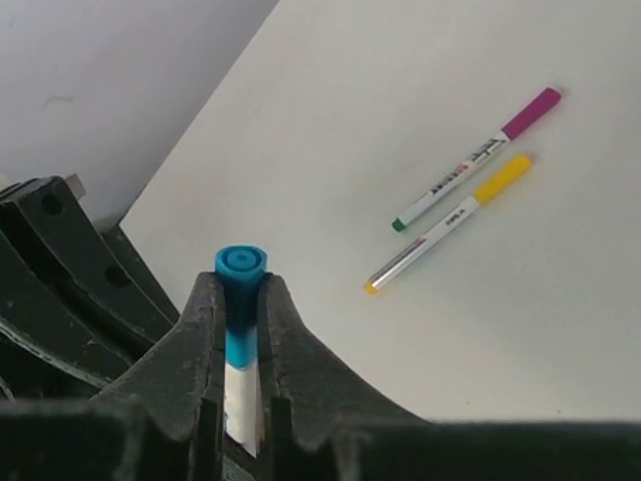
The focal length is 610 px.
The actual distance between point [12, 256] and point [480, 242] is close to 12.3 in.
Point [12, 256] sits 7.1 in from the camera.
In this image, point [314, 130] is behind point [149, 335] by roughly 14.3 in.
